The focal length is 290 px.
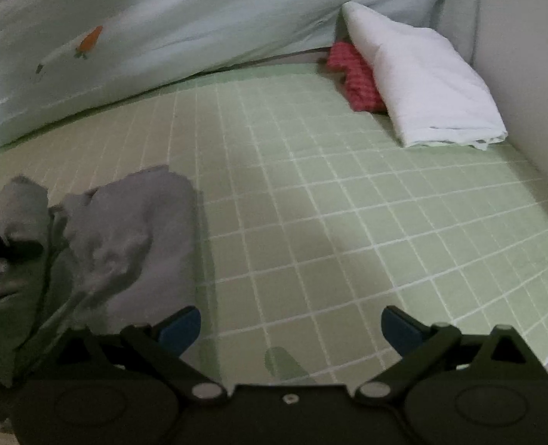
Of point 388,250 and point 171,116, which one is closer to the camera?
point 388,250

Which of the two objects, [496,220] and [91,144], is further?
[91,144]

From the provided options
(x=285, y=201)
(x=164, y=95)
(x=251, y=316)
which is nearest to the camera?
(x=251, y=316)

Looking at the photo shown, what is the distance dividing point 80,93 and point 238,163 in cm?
39.3

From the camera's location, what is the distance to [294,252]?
26.0 cm

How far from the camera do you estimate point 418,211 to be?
28.9 cm

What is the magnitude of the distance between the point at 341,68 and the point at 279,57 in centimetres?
15.7

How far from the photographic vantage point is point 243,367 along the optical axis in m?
0.196

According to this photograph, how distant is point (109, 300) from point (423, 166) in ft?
1.287

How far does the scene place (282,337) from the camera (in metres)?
0.210

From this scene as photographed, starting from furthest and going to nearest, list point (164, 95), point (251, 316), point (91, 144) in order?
point (164, 95)
point (91, 144)
point (251, 316)

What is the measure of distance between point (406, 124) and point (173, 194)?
0.306 m

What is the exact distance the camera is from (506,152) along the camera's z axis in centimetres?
37.9

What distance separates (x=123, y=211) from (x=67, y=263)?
0.084m

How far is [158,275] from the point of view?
0.235 meters

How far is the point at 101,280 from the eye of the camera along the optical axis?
22.8 cm

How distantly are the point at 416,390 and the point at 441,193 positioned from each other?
12.63 inches

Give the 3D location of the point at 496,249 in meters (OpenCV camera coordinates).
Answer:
(0.251, 0.028, 0.254)

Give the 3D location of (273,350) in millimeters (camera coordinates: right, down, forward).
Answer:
(-2, 97, 204)

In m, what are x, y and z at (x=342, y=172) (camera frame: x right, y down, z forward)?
(0.079, -0.059, 0.329)

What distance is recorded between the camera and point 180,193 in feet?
0.951

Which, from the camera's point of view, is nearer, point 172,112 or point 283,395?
point 283,395

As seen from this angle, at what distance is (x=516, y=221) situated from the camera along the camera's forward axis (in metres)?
0.280
